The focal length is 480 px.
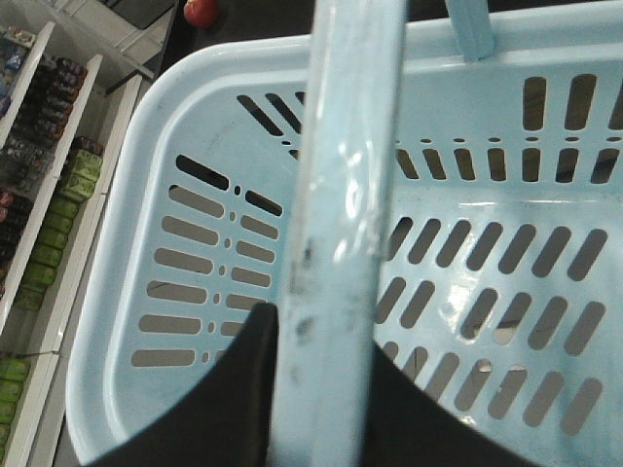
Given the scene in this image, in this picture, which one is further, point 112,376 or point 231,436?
point 112,376

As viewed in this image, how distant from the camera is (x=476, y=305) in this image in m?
0.292

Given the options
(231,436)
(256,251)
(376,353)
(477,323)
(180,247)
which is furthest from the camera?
(256,251)

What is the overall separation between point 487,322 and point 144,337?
0.193 meters

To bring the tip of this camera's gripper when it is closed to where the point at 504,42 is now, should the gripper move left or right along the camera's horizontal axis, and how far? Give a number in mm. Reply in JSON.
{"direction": "right", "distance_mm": 75}

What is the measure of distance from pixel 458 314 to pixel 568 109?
0.455 feet

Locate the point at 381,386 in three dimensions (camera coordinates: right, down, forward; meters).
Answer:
(0.013, 0.029, 0.081)

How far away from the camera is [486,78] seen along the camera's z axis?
0.194 metres

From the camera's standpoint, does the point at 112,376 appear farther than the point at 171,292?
No

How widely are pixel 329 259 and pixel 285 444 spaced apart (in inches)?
1.07

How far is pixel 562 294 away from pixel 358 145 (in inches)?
9.60

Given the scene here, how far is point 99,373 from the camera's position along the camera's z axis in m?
0.221

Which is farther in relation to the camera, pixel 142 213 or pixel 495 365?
pixel 495 365

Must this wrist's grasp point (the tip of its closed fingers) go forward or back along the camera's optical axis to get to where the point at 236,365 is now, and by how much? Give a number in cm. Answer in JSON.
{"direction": "back", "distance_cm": 3.4}

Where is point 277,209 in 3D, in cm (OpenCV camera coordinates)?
(-1.7, -0.2, 34.8)

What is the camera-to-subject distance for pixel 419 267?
1.029 ft

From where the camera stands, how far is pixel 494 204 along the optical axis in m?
0.300

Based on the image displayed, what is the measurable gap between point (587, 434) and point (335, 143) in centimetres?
25.3

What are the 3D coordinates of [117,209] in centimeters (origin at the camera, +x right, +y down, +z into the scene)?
(-8.6, -0.1, 22.7)

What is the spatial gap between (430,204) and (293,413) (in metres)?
0.265

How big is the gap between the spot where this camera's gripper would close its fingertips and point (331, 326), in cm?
5.0

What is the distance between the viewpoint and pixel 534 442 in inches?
10.21

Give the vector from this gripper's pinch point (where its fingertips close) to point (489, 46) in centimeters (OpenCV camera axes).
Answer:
(6.9, -9.1, 5.8)

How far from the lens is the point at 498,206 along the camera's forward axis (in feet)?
0.980

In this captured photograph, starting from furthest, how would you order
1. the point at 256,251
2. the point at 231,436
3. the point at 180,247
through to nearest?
1. the point at 256,251
2. the point at 180,247
3. the point at 231,436

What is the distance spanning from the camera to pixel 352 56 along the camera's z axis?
0.268ft

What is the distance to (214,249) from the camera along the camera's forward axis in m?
0.286
